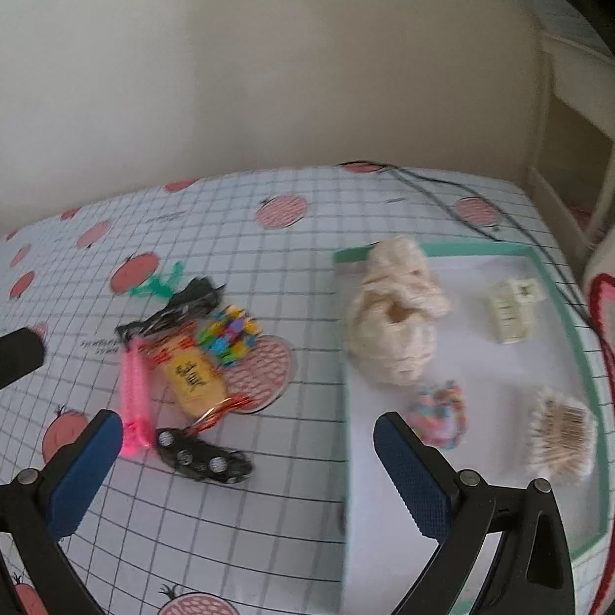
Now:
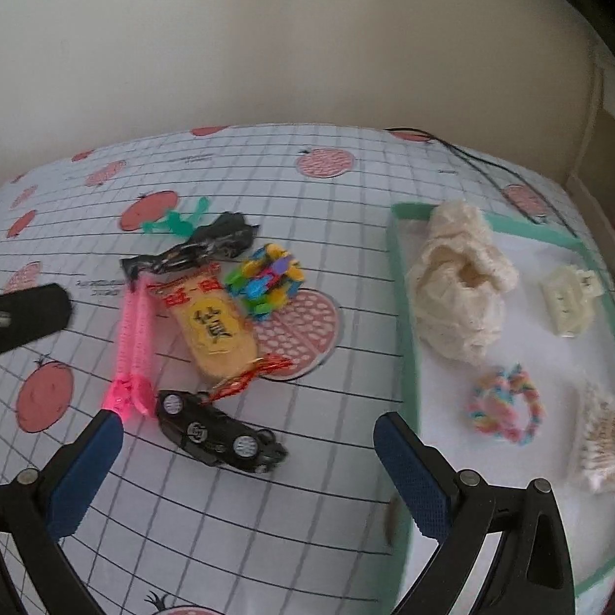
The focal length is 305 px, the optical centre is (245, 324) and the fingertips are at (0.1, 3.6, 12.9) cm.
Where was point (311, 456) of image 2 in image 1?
[273, 469]
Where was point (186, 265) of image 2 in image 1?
[168, 326]
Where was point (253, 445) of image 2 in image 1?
[224, 463]
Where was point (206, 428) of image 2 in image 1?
[191, 454]
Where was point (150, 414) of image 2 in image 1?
[152, 447]
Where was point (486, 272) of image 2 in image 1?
[411, 306]
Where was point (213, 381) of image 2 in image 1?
[194, 419]
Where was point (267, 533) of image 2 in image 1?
[246, 530]
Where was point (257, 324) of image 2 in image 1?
[228, 370]
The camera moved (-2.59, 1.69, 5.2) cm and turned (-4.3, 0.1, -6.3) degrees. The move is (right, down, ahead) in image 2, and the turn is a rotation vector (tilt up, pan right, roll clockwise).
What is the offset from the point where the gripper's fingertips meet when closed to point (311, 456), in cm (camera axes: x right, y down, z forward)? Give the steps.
Match in image 1: (273, 469)
Lens distortion: large, but it has little effect on this depth
With the camera's turn undone = (273, 469) rotated by (4.3, -0.1, 6.3) degrees = (257, 444)
Shift in x = 257 - 311 = -54 px
Pixels from centre = 257 - 245 = 12 px
Depth = (focal length * move right - pixels from centre * move ahead) / shift = (305 * (-2.59) - 12 * 5.2) / (-54) = (-789.95 - 62.4) / (-54) = -852.35 / (-54) = 15.8 cm
Right of the camera ~ 3.7 cm
Down from the camera ~ 7.5 cm
Offset = (right, down, depth) - fingertips = (3.7, 7.5, 15.8) - (0.1, 3.6, 12.9) = (3.6, 3.9, 2.9) cm
Between the fingers? no
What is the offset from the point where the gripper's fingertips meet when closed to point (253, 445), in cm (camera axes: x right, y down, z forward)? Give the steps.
Match in image 1: (224, 463)
Lens distortion: too large to triangulate
Depth ~ 12.7 cm
Right of the camera ~ 0.4 cm
Down from the camera ~ 5.4 cm
Offset = (right, down, depth) - fingertips = (0.4, 5.4, 12.7) - (0.1, 3.6, 12.9) = (0.3, 1.8, -0.2) cm
Between the fingers? maybe
